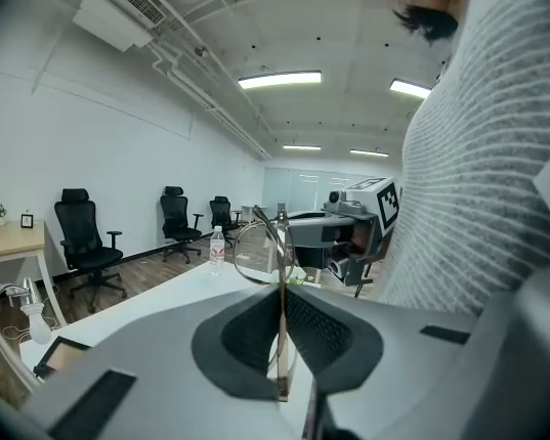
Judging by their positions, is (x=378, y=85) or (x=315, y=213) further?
(x=378, y=85)

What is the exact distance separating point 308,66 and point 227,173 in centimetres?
312.1

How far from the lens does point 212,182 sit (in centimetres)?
345.6

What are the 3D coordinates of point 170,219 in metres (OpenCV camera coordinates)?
(-1.744, 0.017, 2.284)

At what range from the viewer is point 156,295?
467mm

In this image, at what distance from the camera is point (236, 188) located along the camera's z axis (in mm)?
4432

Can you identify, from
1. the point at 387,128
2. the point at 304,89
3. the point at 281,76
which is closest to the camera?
the point at 281,76

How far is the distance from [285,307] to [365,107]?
163.69 inches

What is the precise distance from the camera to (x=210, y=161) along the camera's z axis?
3238 mm

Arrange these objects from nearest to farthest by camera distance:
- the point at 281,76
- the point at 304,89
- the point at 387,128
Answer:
the point at 281,76, the point at 304,89, the point at 387,128

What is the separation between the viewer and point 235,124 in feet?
9.645

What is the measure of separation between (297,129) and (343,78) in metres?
2.190

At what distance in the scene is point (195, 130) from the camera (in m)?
2.573

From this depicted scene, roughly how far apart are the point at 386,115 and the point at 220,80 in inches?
147.75

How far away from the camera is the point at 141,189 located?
189.8 centimetres

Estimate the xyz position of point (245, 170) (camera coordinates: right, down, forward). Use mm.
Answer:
(-965, -1596, 4715)

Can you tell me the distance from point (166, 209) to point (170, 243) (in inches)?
29.60

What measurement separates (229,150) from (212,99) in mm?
1786

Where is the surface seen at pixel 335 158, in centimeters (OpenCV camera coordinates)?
(208.5, -211.7, 477.8)

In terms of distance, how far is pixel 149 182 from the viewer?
6.526 ft

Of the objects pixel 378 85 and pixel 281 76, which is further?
pixel 378 85

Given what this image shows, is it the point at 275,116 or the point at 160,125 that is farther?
the point at 275,116

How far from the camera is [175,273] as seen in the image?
197.3 centimetres
